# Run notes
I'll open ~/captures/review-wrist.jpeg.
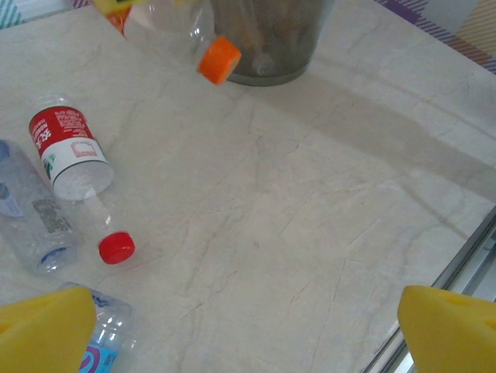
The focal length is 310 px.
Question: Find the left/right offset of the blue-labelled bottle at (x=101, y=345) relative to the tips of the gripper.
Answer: 110 millimeters left.

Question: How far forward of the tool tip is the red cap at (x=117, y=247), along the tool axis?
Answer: 166 millimeters.

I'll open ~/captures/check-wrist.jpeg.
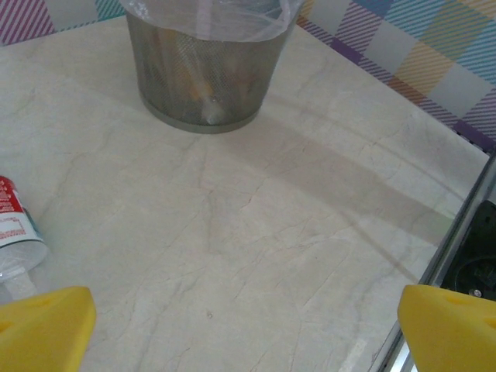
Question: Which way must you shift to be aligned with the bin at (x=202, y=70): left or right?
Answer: Left.

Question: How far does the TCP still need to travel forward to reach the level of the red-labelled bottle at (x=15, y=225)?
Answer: 176 millimeters.

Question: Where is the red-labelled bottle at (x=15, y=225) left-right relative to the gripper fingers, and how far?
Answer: 218 millimeters left.

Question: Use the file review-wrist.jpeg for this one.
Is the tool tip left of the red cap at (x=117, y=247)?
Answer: No.

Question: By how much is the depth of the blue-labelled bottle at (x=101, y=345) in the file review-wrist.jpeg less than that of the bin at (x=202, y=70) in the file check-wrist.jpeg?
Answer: 143 millimeters.

